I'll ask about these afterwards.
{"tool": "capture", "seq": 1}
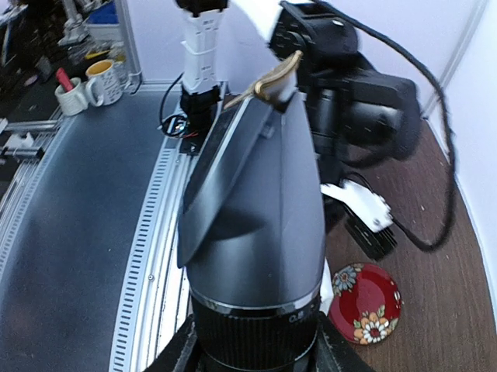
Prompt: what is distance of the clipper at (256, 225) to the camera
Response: The photo places the clipper at (256, 225) at a depth of 0.054 meters.

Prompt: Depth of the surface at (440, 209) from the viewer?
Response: The camera is separated from the surface at (440, 209) by 0.559 meters.

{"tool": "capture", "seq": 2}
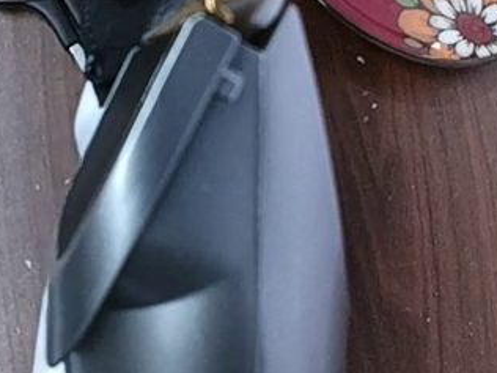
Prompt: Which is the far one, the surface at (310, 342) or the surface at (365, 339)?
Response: Of the pair the surface at (310, 342) and the surface at (365, 339), the one farther out is the surface at (365, 339).

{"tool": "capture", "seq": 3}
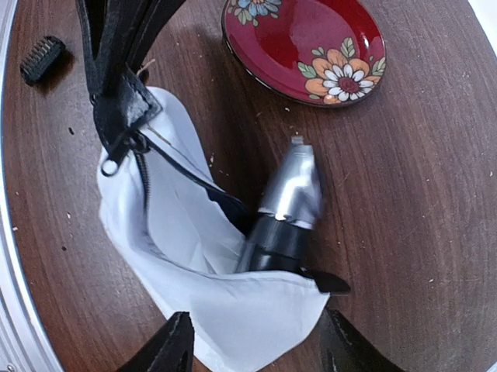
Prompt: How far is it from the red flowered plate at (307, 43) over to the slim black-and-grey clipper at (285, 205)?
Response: The actual distance between the red flowered plate at (307, 43) and the slim black-and-grey clipper at (285, 205) is close to 0.153 meters.

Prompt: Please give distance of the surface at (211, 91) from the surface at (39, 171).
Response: The actual distance between the surface at (211, 91) and the surface at (39, 171) is close to 0.170 meters.

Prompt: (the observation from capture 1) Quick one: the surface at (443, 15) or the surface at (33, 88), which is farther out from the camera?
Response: From the camera's viewpoint, the farther of the surface at (33, 88) and the surface at (443, 15) is the surface at (33, 88).

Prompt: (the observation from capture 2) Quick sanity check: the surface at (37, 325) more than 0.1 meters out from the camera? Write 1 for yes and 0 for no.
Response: 1

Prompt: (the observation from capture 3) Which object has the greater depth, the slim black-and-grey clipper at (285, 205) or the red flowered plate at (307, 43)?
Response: Ranking the slim black-and-grey clipper at (285, 205) and the red flowered plate at (307, 43) by depth, the farther comes out as the red flowered plate.

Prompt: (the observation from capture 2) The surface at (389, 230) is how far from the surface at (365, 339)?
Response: The Euclidean distance from the surface at (365, 339) to the surface at (389, 230) measures 0.048 meters.

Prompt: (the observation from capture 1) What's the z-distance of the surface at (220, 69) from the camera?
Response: The distance from the camera to the surface at (220, 69) is 0.764 meters.

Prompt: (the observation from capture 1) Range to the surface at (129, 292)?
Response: The distance between the camera and the surface at (129, 292) comes out to 0.418 meters.

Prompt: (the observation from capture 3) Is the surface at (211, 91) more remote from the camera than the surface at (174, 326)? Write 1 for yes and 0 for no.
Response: 1

